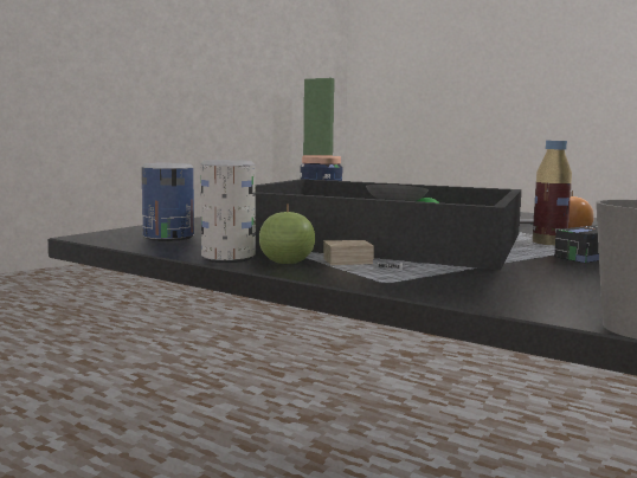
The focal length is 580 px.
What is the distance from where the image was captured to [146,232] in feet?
2.79

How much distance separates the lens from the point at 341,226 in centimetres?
75.7

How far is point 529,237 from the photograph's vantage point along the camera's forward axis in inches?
36.64

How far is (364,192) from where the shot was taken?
1039mm

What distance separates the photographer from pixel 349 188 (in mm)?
1049

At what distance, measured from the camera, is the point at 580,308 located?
53.5 cm

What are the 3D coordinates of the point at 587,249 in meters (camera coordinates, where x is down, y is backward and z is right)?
(0.013, -0.735, 0.345)

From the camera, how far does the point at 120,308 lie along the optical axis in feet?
8.54

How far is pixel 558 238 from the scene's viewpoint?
76.6 centimetres

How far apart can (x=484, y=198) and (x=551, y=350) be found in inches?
19.88

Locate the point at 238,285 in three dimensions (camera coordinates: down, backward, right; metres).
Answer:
(0.053, -0.668, -0.091)

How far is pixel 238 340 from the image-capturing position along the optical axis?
221.4cm

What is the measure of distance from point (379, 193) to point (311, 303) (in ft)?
1.13

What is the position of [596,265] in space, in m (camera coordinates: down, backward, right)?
(0.033, -0.723, 0.350)

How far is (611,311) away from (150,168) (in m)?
0.62

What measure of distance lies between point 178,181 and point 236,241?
0.19 metres
